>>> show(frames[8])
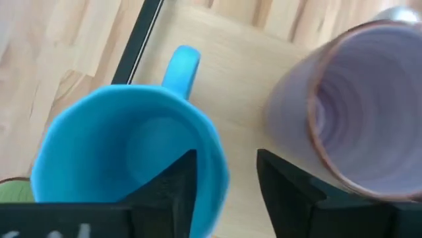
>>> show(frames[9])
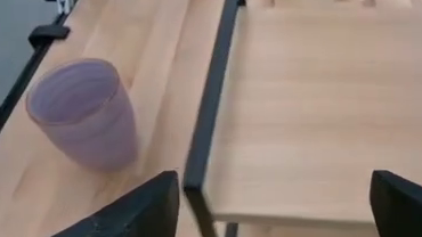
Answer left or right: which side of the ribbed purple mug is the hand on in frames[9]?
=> right
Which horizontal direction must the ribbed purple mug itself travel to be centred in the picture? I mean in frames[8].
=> left
